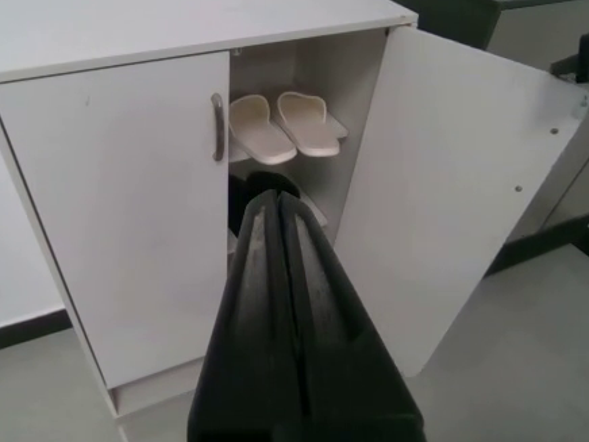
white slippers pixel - <283, 123>
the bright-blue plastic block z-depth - No bright-blue plastic block visible.
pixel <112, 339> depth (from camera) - 83 cm.
